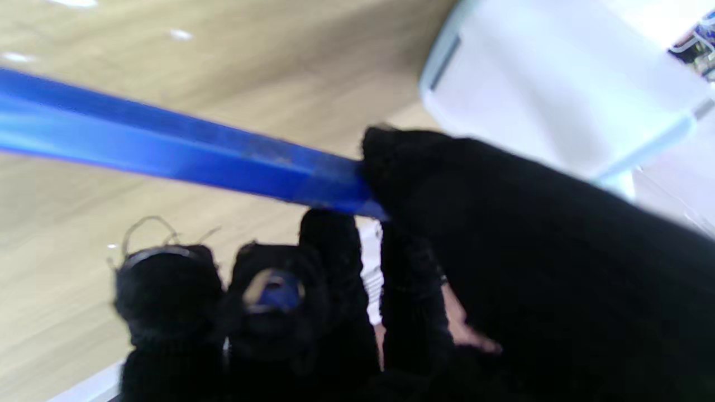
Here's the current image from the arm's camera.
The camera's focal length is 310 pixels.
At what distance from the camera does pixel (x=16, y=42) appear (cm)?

8.0 cm

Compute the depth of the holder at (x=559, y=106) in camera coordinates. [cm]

14.2 cm

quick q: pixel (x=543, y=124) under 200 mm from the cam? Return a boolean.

True

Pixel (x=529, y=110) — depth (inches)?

5.8 in

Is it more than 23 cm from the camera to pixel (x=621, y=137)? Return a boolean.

False

